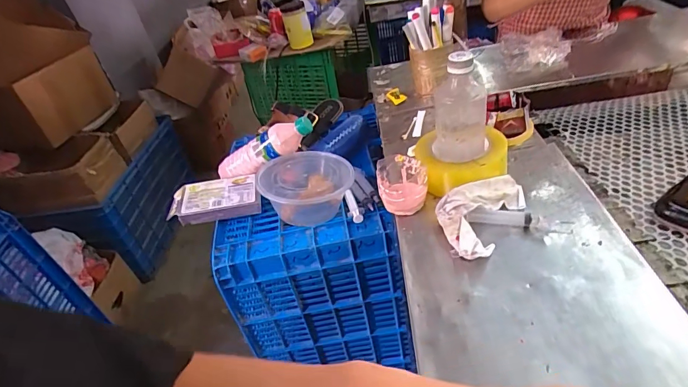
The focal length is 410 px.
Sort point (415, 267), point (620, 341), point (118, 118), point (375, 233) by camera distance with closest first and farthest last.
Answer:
1. point (620, 341)
2. point (415, 267)
3. point (375, 233)
4. point (118, 118)

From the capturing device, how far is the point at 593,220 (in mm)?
475

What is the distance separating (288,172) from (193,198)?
0.632 feet

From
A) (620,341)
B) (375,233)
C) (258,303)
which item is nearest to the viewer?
(620,341)

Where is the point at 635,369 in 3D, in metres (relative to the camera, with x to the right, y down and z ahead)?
(0.243, 0.147, 0.344)

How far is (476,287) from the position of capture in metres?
0.439

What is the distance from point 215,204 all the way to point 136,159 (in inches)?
44.48

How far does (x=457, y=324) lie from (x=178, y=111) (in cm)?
204.3

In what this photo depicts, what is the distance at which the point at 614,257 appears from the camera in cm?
43.0

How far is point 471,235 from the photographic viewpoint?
18.86 inches

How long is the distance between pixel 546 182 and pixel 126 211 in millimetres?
1539

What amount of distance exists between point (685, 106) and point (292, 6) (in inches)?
49.64

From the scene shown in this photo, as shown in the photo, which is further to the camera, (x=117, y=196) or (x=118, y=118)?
(x=118, y=118)

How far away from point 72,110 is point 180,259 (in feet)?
2.285

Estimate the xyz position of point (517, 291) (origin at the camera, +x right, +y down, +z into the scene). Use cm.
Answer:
(18.0, 10.2, 42.7)

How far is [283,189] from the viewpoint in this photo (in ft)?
2.329

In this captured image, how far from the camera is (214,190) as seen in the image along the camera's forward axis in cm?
80.2

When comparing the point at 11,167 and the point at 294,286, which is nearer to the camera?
the point at 294,286

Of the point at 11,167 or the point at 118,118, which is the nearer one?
the point at 11,167

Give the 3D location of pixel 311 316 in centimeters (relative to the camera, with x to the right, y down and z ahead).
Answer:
(-6.4, 24.0, 80.4)

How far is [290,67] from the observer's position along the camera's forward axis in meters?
1.572

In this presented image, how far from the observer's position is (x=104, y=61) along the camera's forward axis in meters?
2.233

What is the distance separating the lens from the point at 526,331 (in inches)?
15.47
